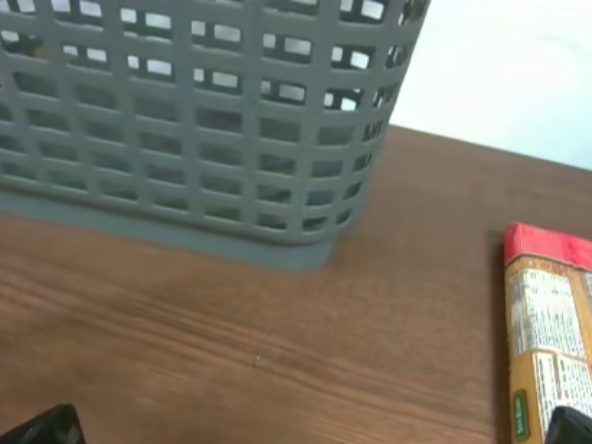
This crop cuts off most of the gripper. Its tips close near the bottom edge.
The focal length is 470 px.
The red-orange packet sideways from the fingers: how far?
right by 0.153m
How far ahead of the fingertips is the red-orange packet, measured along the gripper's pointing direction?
0.163m
